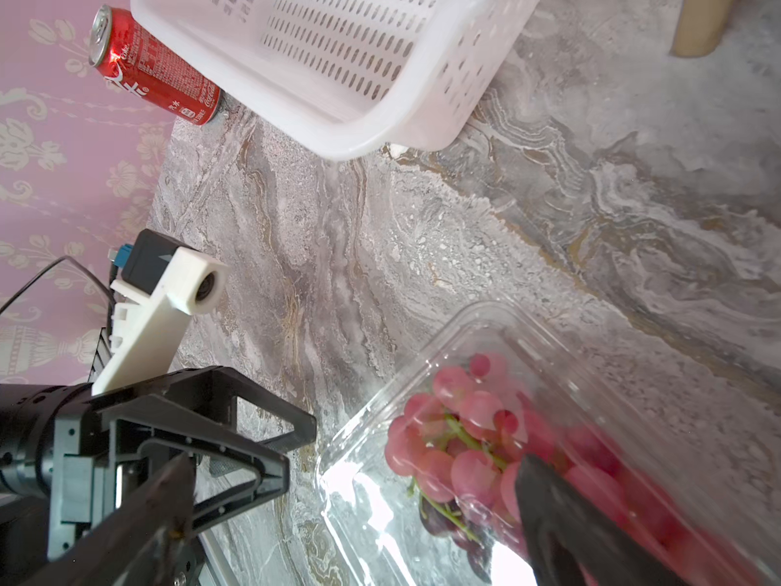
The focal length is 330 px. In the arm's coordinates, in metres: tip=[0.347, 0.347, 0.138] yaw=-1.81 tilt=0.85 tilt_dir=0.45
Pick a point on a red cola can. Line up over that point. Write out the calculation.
Red cola can: pixel (135, 62)
Spot straight below the gripper: (474, 409)
Error right in the image ≈ -0.273 m
Error up in the image ≈ 0.283 m
Image right, in the arm's axes = (cos(yaw), sin(yaw)) = (cos(-1.81), sin(-1.81)) = (-0.237, -0.972)
Image up, in the arm's axes = (-sin(yaw), cos(yaw)) = (0.972, -0.237)
Move = error right * image right + error up * image up = -0.273 * (-0.237, -0.972) + 0.283 * (0.972, -0.237) = (0.340, 0.198) m
New position = tip + move = (0.347, 0.347) + (0.340, 0.198) = (0.687, 0.545) m
Length of the move = sqrt(0.340^2 + 0.198^2) = 0.393 m
Lined up before moving (within 0.02 m)? 0.393 >= 0.02, so no
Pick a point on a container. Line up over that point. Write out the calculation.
Container: pixel (359, 74)
Spot straight below the gripper: (474, 409)
Error right in the image ≈ -0.071 m
Error up in the image ≈ 0.231 m
Image right, in the arm's axes = (cos(yaw), sin(yaw)) = (cos(-1.81), sin(-1.81)) = (-0.237, -0.972)
Image up, in the arm's axes = (-sin(yaw), cos(yaw)) = (0.972, -0.237)
Move = error right * image right + error up * image up = -0.071 * (-0.237, -0.972) + 0.231 * (0.972, -0.237) = (0.241, 0.014) m
New position = tip + move = (0.347, 0.347) + (0.241, 0.014) = (0.588, 0.361) m
Length of the move = sqrt(0.241^2 + 0.014^2) = 0.241 m
Lined up before moving (within 0.02 m)? 0.241 >= 0.02, so no
